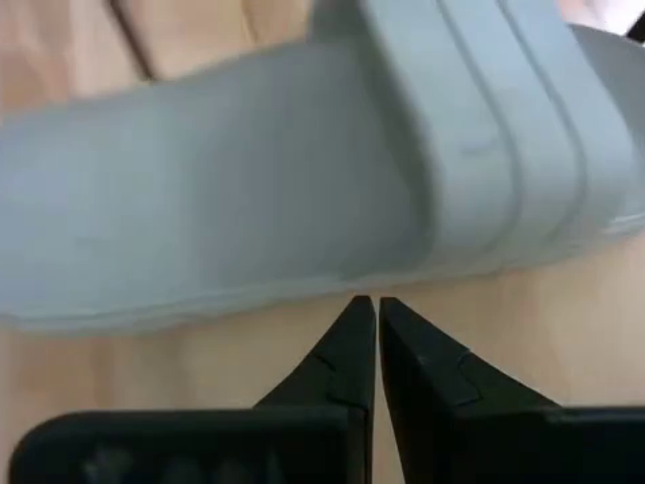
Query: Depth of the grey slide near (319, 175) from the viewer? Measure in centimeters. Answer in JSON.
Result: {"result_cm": 15.0}
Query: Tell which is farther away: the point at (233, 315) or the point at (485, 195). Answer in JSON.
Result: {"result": "point at (233, 315)"}
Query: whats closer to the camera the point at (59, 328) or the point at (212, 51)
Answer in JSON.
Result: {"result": "point at (59, 328)"}
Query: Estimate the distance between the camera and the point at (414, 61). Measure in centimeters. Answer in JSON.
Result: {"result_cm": 11.5}
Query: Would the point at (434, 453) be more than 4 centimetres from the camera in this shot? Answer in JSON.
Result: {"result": true}
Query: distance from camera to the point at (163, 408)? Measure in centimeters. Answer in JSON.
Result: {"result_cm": 18.2}
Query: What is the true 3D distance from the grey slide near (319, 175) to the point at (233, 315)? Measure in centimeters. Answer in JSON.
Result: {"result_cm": 8.2}
